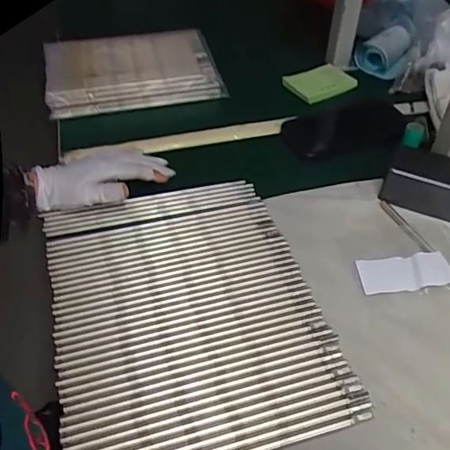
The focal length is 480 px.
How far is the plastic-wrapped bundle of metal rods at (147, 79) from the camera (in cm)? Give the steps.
Opposite edges: (45, 83), (214, 62)
Actual size: about 26.3 cm
Apparent size = sqrt((214 - 45)^2 + (83 - 62)^2) = 170 px
Depth = focal length * actual size / apparent size = 480 * 26.3 / 170 = 74.3 cm
